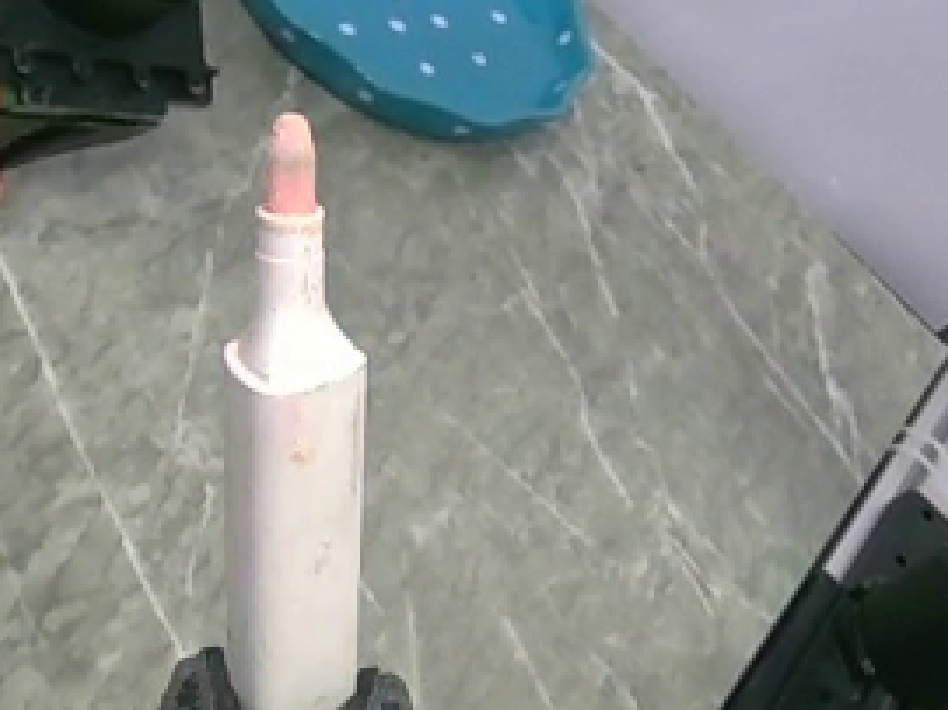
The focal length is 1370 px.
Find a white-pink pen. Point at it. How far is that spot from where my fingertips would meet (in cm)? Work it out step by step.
Where the fingertips would meet: at (315, 700), depth ≈ 14.9 cm
White-pink pen: at (292, 368), depth ≈ 11.3 cm
Forward = object depth - fingertip depth = 11.3 - 14.9 = -3.6 cm
Right of the fingertips ≈ 0.0 cm
Down from the fingertips ≈ -3.1 cm
Distance = √(forward² + right² + down²) = √((-3.6)² + 0.0² + (-3.1)²) = 4.8 cm
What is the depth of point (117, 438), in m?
0.47
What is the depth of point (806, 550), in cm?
60.3
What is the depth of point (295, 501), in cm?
11.8
